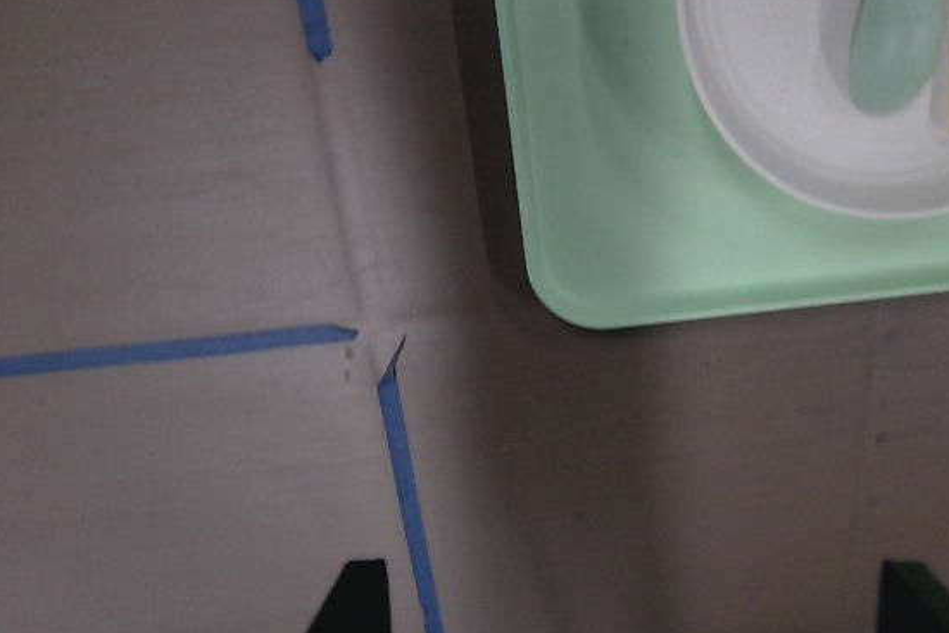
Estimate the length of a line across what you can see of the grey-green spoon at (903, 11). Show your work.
Actual span ~ 3.1 cm
Opposite edges: (861, 3), (939, 18)
Apparent span = sqrt((939 - 861)**2 + (18 - 3)**2) = 79 px
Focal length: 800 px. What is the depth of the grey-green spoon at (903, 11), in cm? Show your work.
Depth = focal length * actual span / apparent span = 800 * 3.1 / 79 = 31.4 cm
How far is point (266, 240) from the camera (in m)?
0.35
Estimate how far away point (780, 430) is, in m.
0.39
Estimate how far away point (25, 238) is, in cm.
34.4
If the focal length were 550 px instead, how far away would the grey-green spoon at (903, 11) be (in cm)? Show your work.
Depth = focal length * actual span / apparent span = 550 * 3.1 / 79 = 21.6 cm
